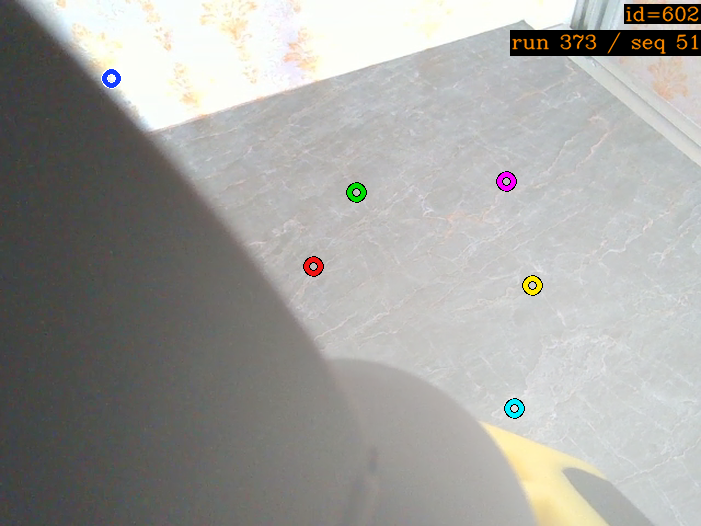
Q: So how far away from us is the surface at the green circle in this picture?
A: Relative to the camera, the surface at the green circle sits at a depth of 395 millimetres.
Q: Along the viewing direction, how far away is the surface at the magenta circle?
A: The surface at the magenta circle sits 374 millimetres from the camera.
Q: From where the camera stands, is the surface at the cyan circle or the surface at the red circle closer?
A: In the depth comparison of the surface at the cyan circle and the surface at the red circle, the closer one is the surface at the cyan circle.
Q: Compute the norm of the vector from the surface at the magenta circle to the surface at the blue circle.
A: distance from the surface at the magenta circle to the surface at the blue circle is roughly 425 millimetres
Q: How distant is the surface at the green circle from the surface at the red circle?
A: The surface at the red circle and the surface at the green circle sit about 87 millimetres from each other.
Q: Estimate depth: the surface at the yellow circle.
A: Measured from the camera, the surface at the yellow circle is 311 millimetres away.
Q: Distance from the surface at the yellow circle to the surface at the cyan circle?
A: The actual distance between the surface at the cyan circle and the surface at the yellow circle is close to 92 millimetres.
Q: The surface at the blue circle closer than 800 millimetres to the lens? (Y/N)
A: Y
